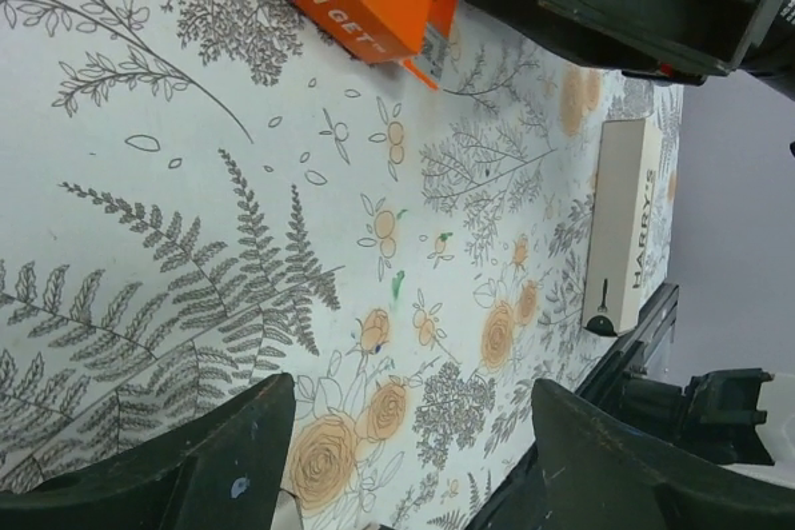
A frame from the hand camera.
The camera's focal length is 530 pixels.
The side of the gripper that the orange pack at column 380, row 30 is on is the left.
Measured from the fingertips, the box at column 630, row 156 is 33.5 cm away.
The forward distance from the fingertips along the gripper's pointing direction to the orange pack at column 380, row 30 is 9.4 cm.
